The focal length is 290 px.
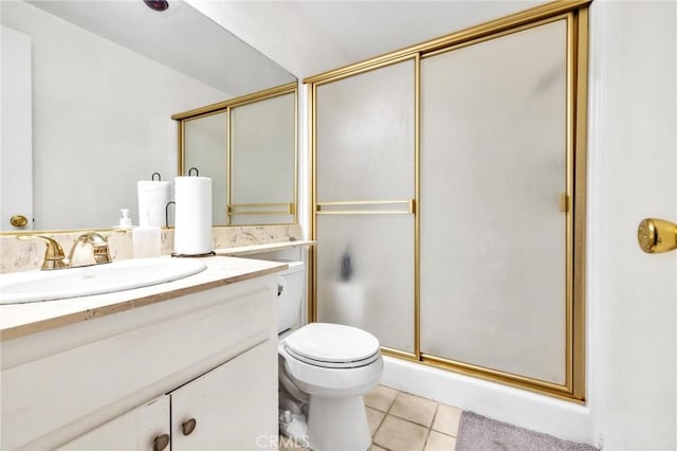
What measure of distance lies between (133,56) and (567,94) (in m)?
1.77

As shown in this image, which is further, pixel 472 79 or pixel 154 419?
pixel 472 79

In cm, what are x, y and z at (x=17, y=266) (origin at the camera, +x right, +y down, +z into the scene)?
(-90, 11, 81)

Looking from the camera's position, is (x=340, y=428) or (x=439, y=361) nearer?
(x=340, y=428)

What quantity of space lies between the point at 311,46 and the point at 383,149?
1.00m

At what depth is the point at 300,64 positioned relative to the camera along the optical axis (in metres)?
1.95

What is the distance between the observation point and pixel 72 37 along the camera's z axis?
0.91 m

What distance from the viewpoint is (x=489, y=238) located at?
1.43m

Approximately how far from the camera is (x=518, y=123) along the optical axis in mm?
1355

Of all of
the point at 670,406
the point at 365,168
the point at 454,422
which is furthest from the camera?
the point at 365,168

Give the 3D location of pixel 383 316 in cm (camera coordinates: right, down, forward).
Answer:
(27, 54, 172)

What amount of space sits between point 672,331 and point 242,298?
32.2 inches

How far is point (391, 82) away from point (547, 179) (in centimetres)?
97

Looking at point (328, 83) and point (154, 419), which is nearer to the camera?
point (154, 419)

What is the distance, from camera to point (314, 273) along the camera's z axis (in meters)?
1.96

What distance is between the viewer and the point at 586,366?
48.9 inches

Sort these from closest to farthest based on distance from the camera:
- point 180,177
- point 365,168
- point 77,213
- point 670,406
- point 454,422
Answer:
1. point 670,406
2. point 77,213
3. point 180,177
4. point 454,422
5. point 365,168

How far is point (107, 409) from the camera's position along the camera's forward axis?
51cm

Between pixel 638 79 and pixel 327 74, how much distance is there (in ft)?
5.48

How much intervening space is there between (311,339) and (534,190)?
1219 mm

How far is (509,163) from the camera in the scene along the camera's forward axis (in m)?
1.37

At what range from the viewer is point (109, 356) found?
51 cm

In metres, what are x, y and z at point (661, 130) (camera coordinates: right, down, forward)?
(0.49, -0.14, 0.44)
